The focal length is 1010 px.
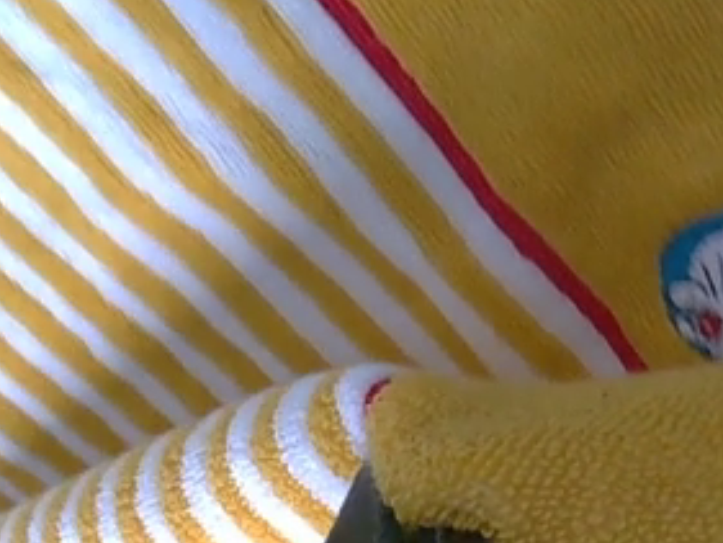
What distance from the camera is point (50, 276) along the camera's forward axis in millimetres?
236

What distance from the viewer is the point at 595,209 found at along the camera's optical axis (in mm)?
201

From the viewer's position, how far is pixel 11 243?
0.233m

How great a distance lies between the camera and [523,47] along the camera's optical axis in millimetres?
187

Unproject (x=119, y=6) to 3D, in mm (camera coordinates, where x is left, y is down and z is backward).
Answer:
(45, -49, -198)

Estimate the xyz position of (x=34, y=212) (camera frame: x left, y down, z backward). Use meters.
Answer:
(0.071, -0.013, -0.227)

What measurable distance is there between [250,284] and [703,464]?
124mm

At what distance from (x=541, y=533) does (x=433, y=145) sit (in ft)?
0.333

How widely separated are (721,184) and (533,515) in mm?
100

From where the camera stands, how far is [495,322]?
21.9 cm

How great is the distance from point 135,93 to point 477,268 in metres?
0.078

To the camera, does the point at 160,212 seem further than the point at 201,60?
Yes

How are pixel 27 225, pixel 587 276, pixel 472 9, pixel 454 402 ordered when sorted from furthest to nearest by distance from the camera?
pixel 27 225
pixel 587 276
pixel 472 9
pixel 454 402

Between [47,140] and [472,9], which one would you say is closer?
[472,9]

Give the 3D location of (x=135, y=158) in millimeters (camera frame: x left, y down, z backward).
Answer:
(47, -23, -215)

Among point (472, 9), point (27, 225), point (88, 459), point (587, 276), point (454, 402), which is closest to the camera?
point (454, 402)

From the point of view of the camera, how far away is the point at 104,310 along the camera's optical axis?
0.782 ft

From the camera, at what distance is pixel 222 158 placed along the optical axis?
21.0 centimetres

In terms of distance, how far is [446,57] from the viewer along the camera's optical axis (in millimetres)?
191

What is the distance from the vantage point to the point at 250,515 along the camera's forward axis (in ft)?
0.503

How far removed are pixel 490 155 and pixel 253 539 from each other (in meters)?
0.089

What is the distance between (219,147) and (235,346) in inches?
1.97
